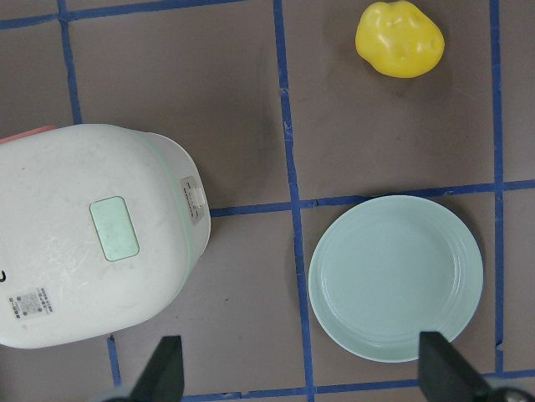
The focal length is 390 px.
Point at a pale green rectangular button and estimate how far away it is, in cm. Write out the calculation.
Location: (110, 213)
Edges: (105, 199), (124, 258)
Size in pixels = sqrt((124 - 105)**2 + (258 - 199)**2) = 62 px
Physical size ~ 4.5 cm
Depth = focal length * physical size / size in pixels = 390 * 4.5 / 62 = 28.3 cm
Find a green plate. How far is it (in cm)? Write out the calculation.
Location: (396, 272)
Edges: (317, 317), (473, 237)
Size in pixels = sqrt((473 - 317)**2 + (317 - 237)**2) = 175 px
Physical size ~ 20.1 cm
Depth = focal length * physical size / size in pixels = 390 * 20.1 / 175 = 44.8 cm
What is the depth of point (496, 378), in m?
0.48
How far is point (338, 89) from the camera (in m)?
0.44
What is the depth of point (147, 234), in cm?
28.3
